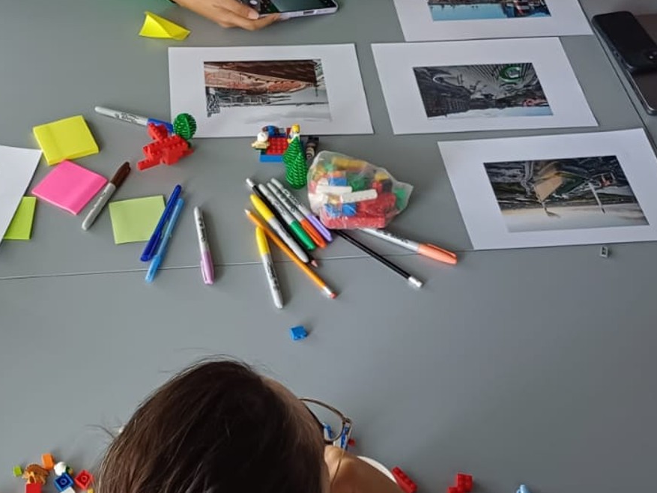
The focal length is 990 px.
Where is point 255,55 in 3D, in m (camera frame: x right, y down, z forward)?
(-0.13, -0.33, 1.72)

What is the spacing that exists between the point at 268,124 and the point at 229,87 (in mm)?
112

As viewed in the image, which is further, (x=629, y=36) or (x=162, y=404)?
(x=629, y=36)

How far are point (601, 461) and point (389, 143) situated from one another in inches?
23.0

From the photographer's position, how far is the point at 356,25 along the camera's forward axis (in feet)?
5.95

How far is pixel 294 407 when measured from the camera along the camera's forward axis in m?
0.89

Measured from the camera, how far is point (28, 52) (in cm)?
167

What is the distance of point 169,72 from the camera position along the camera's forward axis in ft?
5.49

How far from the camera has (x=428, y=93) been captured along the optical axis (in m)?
1.71

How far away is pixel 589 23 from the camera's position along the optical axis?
189 cm

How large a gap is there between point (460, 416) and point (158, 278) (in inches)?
17.4

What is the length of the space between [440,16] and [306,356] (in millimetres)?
805

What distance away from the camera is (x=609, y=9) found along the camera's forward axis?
1.92m

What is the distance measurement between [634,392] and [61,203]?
0.83m

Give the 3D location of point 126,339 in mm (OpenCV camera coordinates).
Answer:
(-270, 126, 1311)

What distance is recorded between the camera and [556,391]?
4.45ft

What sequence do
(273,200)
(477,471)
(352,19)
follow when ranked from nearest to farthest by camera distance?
(477,471) → (273,200) → (352,19)

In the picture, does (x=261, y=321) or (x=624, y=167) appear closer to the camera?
(x=261, y=321)

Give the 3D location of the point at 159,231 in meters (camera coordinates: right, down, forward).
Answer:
(-0.25, -0.02, 1.43)

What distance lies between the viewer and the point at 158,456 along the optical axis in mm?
796

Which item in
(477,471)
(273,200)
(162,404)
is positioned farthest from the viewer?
(273,200)

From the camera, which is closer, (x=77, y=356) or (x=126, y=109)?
(x=77, y=356)

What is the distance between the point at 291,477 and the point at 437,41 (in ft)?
3.75
